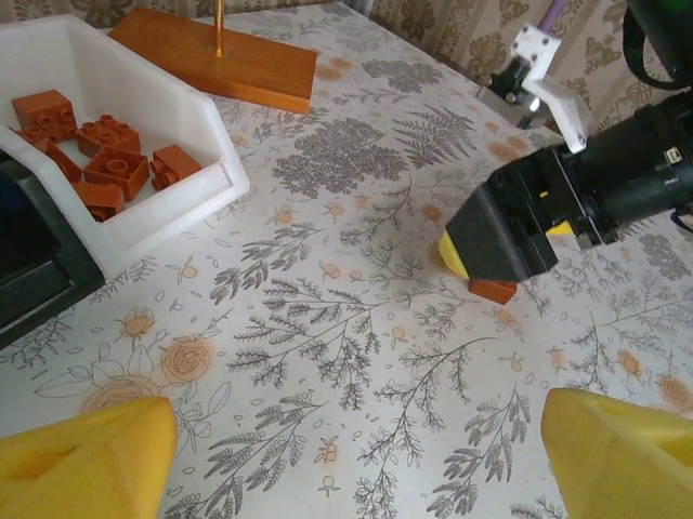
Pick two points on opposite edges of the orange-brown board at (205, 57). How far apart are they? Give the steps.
Actual span ≈ 20.8 cm
Edge pixels: (109, 33), (312, 84)
Span in pixels = √((312 − 109)² + (84 − 33)²) = 209 px
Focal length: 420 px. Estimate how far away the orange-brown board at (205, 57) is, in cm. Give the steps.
Distance from the camera = focal length × actual span / span in pixels = 420 × 20.8 / 209 = 41.8 cm
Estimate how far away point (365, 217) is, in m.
0.36
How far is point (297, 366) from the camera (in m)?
0.26
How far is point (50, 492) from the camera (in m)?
0.06
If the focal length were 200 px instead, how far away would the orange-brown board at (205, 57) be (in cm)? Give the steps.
Distance from the camera = focal length × actual span / span in pixels = 200 × 20.8 / 209 = 19.9 cm
